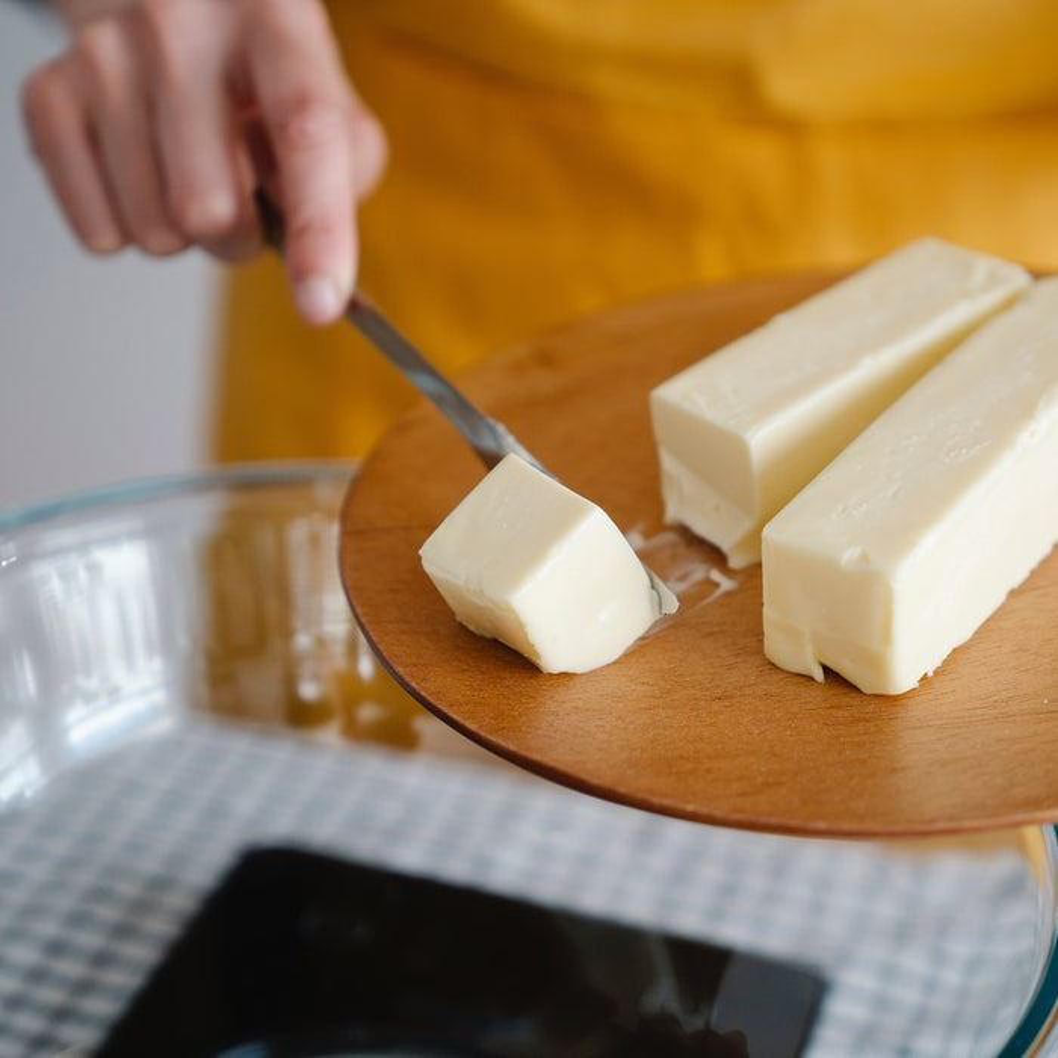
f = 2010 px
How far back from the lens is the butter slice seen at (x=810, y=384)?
Roughly 455 millimetres from the viewpoint.
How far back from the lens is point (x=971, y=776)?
Roughly 384 millimetres from the viewpoint.
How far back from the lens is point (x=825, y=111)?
Roughly 582 millimetres from the viewpoint.
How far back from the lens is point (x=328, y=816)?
Roughly 517 millimetres from the viewpoint.
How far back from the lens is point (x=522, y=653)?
Roughly 419 millimetres from the viewpoint.
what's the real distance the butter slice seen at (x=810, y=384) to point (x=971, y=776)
About 108 millimetres.
